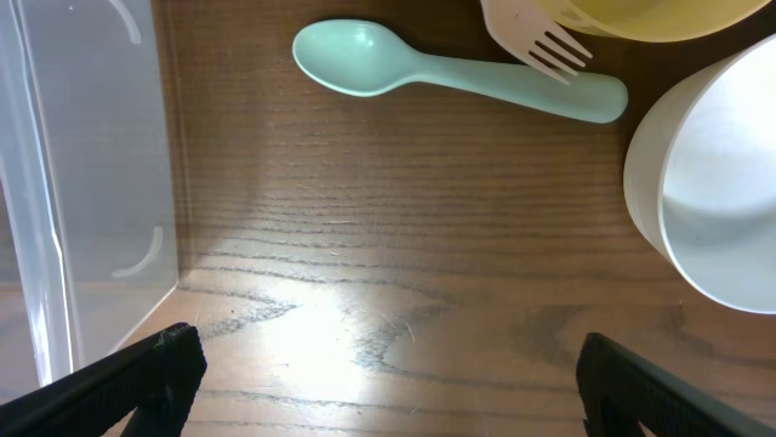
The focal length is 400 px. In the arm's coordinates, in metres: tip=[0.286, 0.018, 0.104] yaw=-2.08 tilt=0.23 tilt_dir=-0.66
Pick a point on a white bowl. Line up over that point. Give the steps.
White bowl: pixel (699, 182)
Where the gripper would land: (377, 238)
Error right in the picture ≈ 0.167 m
Error up in the picture ≈ 0.031 m
Picture right, in the arm's axes = (cos(yaw), sin(yaw)) = (cos(-2.08), sin(-2.08)) = (-0.487, -0.873)
Picture up, in the arm's axes = (-sin(yaw), cos(yaw)) = (0.873, -0.487)
Move = error right × picture right + error up × picture up = 0.167 × (-0.487, -0.873) + 0.031 × (0.873, -0.487) = (-0.054, -0.161) m
Target = tip + move = (0.286, 0.018) + (-0.054, -0.161) = (0.232, -0.143) m
Length of the move = √((-0.054)² + (-0.161)²) = 0.170 m
Lined up already (within 0.02 m)? 0.170 ≥ 0.02, so no
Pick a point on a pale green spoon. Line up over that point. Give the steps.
Pale green spoon: pixel (354, 56)
Where the gripper would land: (377, 238)
Error right in the picture ≈ -0.011 m
Error up in the picture ≈ 0.089 m
Picture right, in the arm's axes = (cos(yaw), sin(yaw)) = (cos(-2.08), sin(-2.08)) = (-0.487, -0.873)
Picture up, in the arm's axes = (-sin(yaw), cos(yaw)) = (0.873, -0.487)
Move = error right × picture right + error up × picture up = -0.011 × (-0.487, -0.873) + 0.089 × (0.873, -0.487) = (0.083, -0.034) m
Target = tip + move = (0.286, 0.018) + (0.083, -0.034) = (0.369, -0.016) m
Length of the move = √(0.083² + (-0.034)²) = 0.090 m
Lined up already (within 0.02 m)? 0.090 ≥ 0.02, so no
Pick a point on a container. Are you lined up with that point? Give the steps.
Container: pixel (85, 153)
Where the gripper would land: (377, 238)
Error right in the picture ≈ -0.148 m
Error up in the picture ≈ 0.043 m
Picture right, in the arm's axes = (cos(yaw), sin(yaw)) = (cos(-2.08), sin(-2.08)) = (-0.487, -0.873)
Picture up, in the arm's axes = (-sin(yaw), cos(yaw)) = (0.873, -0.487)
Move = error right × picture right + error up × picture up = -0.148 × (-0.487, -0.873) + 0.043 × (0.873, -0.487) = (0.110, 0.108) m
Target = tip + move = (0.286, 0.018) + (0.110, 0.108) = (0.396, 0.126) m
Length of the move = √(0.110² + 0.108²) = 0.154 m
Lined up (within 0.02 m)? 0.154 ≥ 0.02, so no
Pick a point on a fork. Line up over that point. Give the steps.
Fork: pixel (521, 26)
Where the gripper would land: (377, 238)
Error right in the picture ≈ 0.066 m
Error up in the picture ≈ 0.105 m
Picture right, in the arm's axes = (cos(yaw), sin(yaw)) = (cos(-2.08), sin(-2.08)) = (-0.487, -0.873)
Picture up, in the arm's axes = (-sin(yaw), cos(yaw)) = (0.873, -0.487)
Move = error right × picture right + error up × picture up = 0.066 × (-0.487, -0.873) + 0.105 × (0.873, -0.487) = (0.060, -0.109) m
Target = tip + move = (0.286, 0.018) + (0.060, -0.109) = (0.346, -0.091) m
Length of the move = √(0.060² + (-0.109)²) = 0.124 m
Lined up already (within 0.02 m)? 0.124 ≥ 0.02, so no
